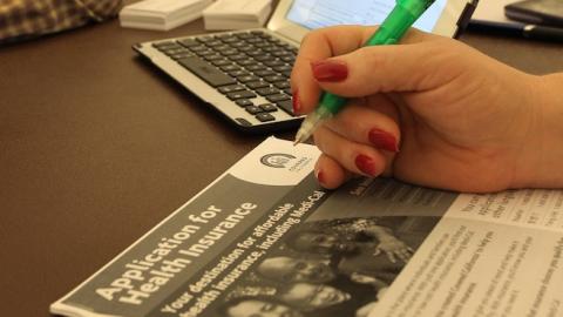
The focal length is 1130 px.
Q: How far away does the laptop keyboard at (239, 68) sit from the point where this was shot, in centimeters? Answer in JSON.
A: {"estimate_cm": 117}
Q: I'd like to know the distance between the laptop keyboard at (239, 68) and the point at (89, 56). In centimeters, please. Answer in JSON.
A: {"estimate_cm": 22}
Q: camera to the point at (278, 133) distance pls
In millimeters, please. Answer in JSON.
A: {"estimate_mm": 1018}
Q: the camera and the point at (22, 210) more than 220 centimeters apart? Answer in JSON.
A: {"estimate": false}
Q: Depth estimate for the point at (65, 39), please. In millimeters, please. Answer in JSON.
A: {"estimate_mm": 1378}
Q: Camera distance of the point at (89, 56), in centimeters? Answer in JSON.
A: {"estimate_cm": 129}
